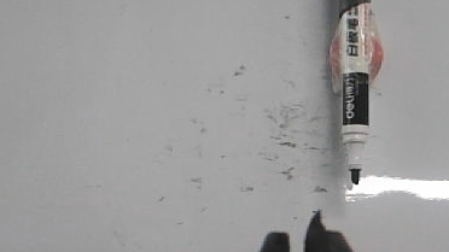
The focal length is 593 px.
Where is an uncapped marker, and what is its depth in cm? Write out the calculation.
Pixel: (355, 58)
Opposite edges: (328, 59), (383, 59)
Size in pixels = 383 - 328 = 55 px
Physical size ≈ 3.0 cm
Distance from the camera = focal length × physical size / size in pixels = 593 × 3.0 / 55 = 32.3 cm
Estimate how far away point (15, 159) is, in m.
0.330
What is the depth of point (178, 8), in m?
0.341
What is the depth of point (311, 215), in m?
0.327
